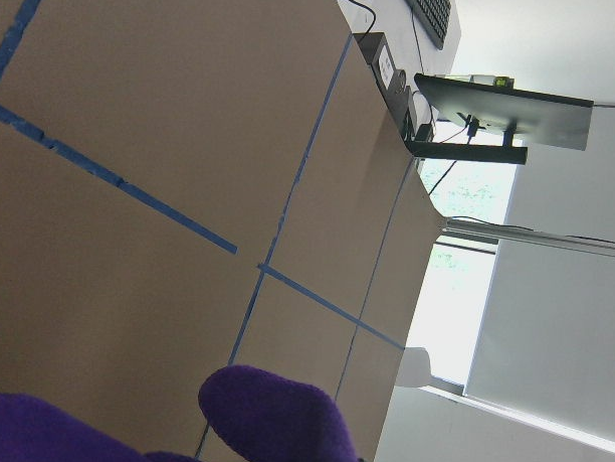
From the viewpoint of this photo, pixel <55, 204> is 14.8 inches away.
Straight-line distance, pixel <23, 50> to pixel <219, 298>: 13.1 inches.
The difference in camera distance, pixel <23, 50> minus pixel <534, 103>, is -20.7 inches.
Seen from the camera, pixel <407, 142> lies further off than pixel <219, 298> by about 22.2 inches.
